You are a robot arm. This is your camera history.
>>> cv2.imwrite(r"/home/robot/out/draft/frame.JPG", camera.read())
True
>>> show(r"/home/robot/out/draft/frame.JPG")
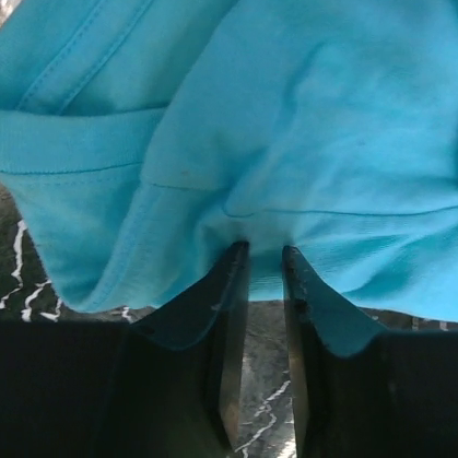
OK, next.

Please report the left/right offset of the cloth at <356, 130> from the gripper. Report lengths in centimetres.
2.9 centimetres to the right
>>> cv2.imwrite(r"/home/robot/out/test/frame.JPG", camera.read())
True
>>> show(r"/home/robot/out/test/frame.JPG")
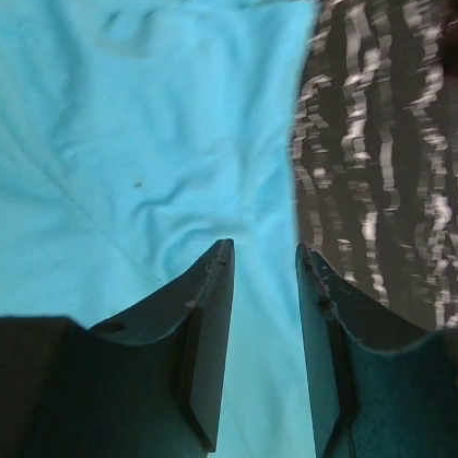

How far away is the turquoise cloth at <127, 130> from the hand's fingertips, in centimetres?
approximately 16.2 centimetres
